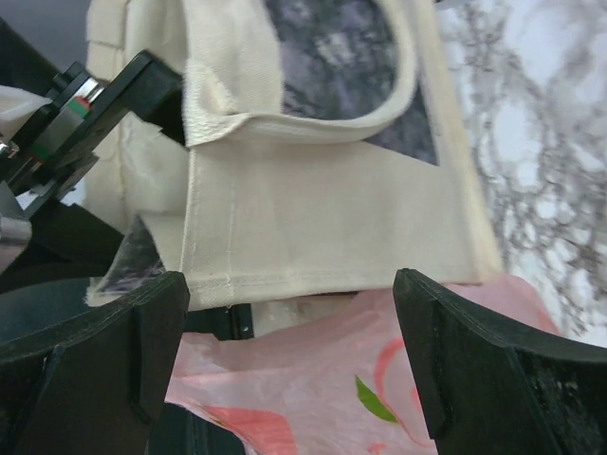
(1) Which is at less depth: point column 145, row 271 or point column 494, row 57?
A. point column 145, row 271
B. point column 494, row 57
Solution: A. point column 145, row 271
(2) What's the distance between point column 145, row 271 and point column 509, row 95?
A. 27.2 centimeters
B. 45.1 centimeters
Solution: B. 45.1 centimeters
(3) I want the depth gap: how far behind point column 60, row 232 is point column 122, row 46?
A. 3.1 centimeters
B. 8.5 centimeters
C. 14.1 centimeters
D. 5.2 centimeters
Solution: C. 14.1 centimeters
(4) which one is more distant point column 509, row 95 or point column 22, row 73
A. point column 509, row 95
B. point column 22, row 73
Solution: A. point column 509, row 95
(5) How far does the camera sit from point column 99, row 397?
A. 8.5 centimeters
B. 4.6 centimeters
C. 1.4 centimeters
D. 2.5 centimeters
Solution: A. 8.5 centimeters
